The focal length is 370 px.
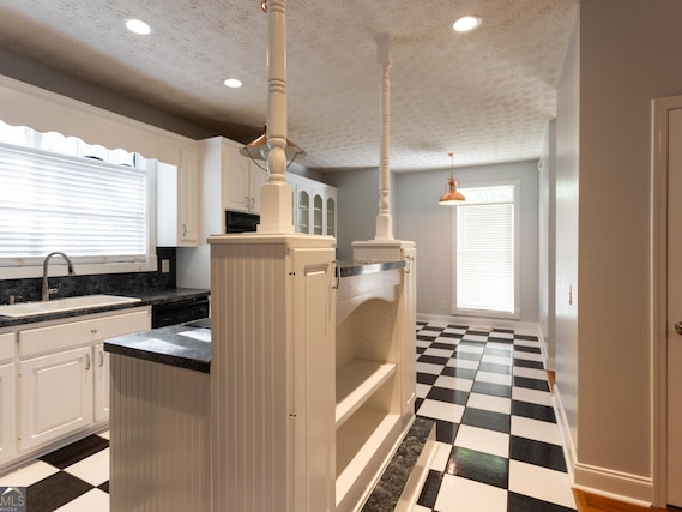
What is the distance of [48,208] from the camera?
269cm

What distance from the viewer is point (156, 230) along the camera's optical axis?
3.43 meters

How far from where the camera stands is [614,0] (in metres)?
1.85

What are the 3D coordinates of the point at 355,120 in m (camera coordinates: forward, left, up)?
(3.71, -0.14, 1.37)

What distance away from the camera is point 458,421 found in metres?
2.68

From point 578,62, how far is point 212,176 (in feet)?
9.39

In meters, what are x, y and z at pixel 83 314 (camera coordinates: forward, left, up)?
(2.29, 1.63, -0.37)

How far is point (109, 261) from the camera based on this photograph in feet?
10.2

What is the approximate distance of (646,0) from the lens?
1.79 m

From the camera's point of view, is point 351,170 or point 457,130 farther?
point 351,170

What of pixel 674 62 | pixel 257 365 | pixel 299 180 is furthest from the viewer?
pixel 299 180

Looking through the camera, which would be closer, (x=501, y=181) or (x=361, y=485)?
(x=361, y=485)

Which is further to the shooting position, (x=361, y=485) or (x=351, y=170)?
(x=351, y=170)

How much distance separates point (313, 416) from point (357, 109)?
2.97 meters

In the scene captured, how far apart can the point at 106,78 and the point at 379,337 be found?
8.94ft

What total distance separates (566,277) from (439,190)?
3.85 metres

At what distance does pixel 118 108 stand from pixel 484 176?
15.9 ft

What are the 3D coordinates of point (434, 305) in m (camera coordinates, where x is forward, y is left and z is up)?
(6.06, -1.53, -0.80)

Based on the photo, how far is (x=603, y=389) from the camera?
190cm

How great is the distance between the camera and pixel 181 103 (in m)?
3.22

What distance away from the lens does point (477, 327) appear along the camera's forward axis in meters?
5.66

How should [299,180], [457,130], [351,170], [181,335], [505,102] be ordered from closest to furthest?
[181,335], [505,102], [457,130], [299,180], [351,170]

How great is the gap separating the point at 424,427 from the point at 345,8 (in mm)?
2398
